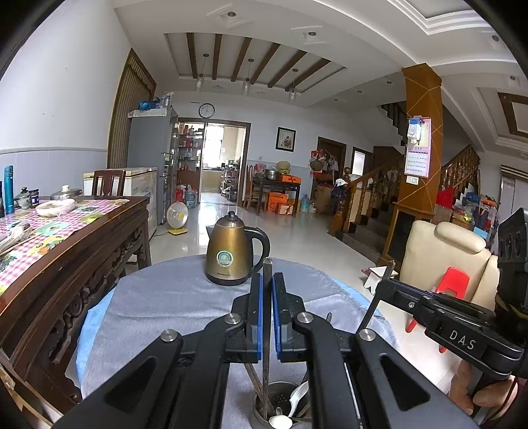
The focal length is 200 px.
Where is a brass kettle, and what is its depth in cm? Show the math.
Pixel: (230, 265)
Edge pixels: (237, 284), (238, 217)
Size in pixels = √((238 − 237)² + (284 − 217)²) = 67 px
Physical size ≈ 22.2 cm
Depth = focal length × physical size / size in pixels = 200 × 22.2 / 67 = 66.3 cm
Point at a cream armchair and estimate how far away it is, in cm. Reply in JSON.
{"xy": [435, 247], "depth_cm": 131.6}
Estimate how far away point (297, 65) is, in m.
2.500
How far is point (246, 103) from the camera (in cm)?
412.6
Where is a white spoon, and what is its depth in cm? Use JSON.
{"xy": [301, 390], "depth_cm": 20.1}
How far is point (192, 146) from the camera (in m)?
4.198
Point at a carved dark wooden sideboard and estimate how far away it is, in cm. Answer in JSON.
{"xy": [99, 255], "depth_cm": 44.7}
